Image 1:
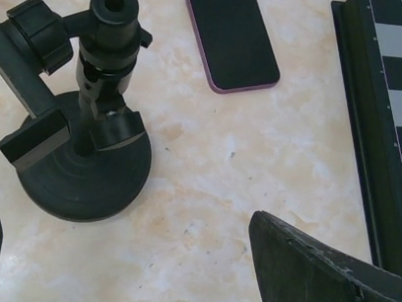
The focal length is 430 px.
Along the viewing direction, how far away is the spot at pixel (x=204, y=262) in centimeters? 35.2
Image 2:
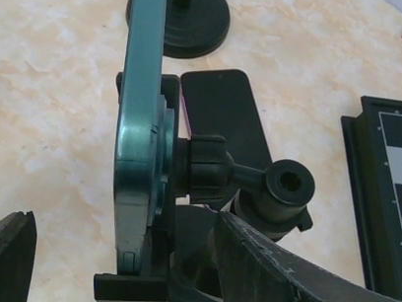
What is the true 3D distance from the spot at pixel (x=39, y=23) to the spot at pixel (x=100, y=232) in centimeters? 23.2
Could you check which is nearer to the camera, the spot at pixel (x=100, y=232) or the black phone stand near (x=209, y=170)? black phone stand near (x=209, y=170)
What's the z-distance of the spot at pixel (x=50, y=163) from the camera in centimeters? 36.1
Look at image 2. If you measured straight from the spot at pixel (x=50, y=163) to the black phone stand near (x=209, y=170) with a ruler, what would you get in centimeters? 23.1
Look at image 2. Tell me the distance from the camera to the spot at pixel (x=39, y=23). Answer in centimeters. 42.7
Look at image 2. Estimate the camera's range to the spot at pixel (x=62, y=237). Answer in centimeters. 33.5
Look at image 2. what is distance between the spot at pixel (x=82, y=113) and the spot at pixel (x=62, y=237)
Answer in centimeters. 12.1
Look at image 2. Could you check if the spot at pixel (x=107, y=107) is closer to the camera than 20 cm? no
